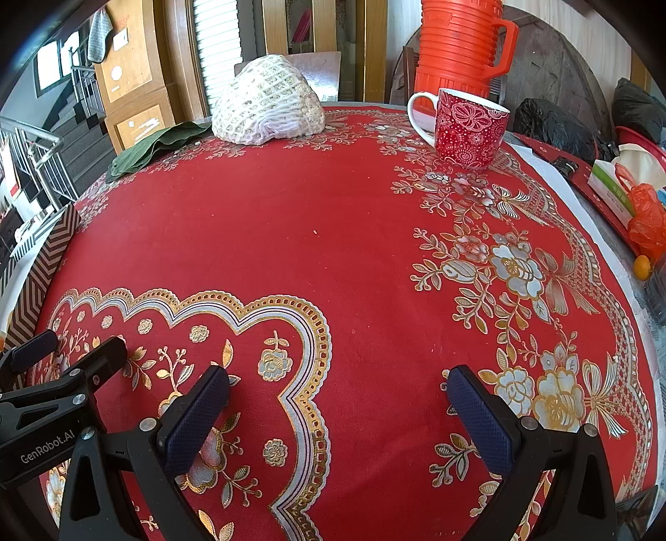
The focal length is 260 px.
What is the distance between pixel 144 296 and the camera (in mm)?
143

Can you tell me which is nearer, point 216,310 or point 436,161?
point 216,310

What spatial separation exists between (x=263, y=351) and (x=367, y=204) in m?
0.14

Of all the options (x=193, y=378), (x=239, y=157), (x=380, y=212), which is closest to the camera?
(x=193, y=378)

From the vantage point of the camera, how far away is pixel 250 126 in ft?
0.82

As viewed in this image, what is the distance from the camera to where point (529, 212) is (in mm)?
198

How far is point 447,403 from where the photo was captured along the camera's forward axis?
104 mm

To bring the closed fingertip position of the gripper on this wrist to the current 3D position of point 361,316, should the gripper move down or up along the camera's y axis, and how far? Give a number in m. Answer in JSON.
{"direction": "up", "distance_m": 0.026}

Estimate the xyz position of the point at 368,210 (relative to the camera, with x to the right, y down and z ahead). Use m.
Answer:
(0.025, -0.065, 0.186)

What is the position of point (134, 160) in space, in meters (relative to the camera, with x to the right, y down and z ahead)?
(-0.344, -0.233, 0.294)

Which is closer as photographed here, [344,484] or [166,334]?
[344,484]

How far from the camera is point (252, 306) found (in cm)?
13.7

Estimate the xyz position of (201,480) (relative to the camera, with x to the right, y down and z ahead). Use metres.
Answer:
(-0.060, 0.084, 0.082)

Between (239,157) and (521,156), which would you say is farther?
(521,156)

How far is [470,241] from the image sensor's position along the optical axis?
6.56 inches

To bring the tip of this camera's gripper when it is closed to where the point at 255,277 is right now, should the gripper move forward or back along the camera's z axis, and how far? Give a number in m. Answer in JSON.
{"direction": "forward", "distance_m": 0.020}

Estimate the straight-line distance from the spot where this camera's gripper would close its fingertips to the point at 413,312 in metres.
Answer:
0.05

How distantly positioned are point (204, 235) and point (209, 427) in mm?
145

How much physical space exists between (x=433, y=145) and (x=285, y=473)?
0.34m

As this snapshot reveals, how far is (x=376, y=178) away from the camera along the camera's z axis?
0.22 m

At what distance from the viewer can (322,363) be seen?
11.8cm

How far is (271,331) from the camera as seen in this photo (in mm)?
128

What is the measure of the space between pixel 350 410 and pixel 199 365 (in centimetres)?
7.9

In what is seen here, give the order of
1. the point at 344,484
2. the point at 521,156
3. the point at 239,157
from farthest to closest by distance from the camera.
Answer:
1. the point at 521,156
2. the point at 239,157
3. the point at 344,484

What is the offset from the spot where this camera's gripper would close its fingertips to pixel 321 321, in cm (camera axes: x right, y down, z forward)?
(-0.8, -2.3, 0.2)

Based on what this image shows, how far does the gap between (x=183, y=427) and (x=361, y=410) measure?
73 mm

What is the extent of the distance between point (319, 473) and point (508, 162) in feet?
1.37
